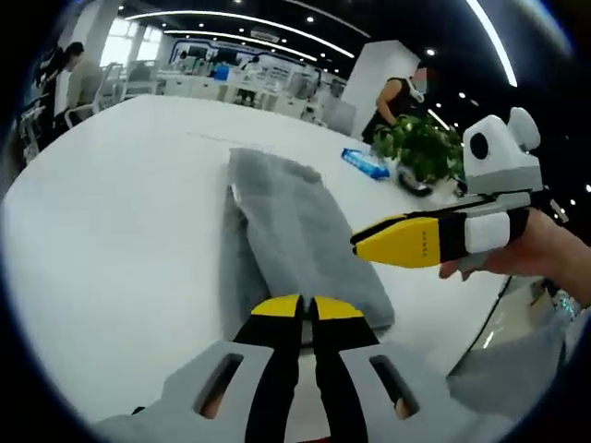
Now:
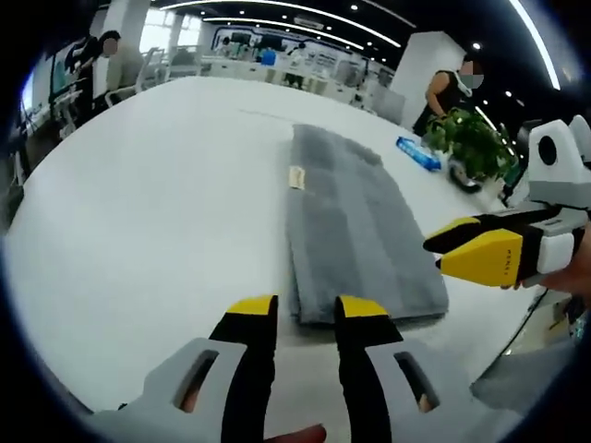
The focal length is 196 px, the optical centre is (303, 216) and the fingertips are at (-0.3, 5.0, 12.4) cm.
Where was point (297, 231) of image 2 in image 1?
[229, 256]
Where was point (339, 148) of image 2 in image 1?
[275, 169]
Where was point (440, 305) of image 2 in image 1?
[386, 317]
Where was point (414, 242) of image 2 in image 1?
[350, 256]
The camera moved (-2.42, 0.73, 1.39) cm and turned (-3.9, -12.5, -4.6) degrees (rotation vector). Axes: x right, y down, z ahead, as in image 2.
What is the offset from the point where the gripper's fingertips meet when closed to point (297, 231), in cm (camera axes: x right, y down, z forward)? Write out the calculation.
Match in image 1: (229, 256)
Lens distortion: too large to triangulate
Estimated depth: about 17.7 cm
Right of the camera = (x - centre x) * depth / focal length = (297 - 303) * 17.7 / 196 = -0.5 cm
Down from the camera = (y - centre y) * depth / focal length = (231 - 216) * 17.7 / 196 = 1.4 cm
From the fingertips = (right, down, depth) - fingertips = (-0.5, 1.4, 17.7) - (-0.3, 5.0, 12.4) = (-0.2, -3.6, 5.3) cm
Is that point where the fingertips would close? no
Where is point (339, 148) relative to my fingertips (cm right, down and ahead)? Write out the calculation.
Match in image 1: (275, 169)
Lens distortion: too large to triangulate
Estimated depth: about 29.0 cm
Right of the camera: about 5.6 cm
Down from the camera: about -10.7 cm
From the fingertips = (right, down, depth) - fingertips = (5.6, -10.7, 29.0) - (-0.3, 5.0, 12.4) = (5.9, -15.7, 16.6) cm
Is that point where the fingertips would close? no
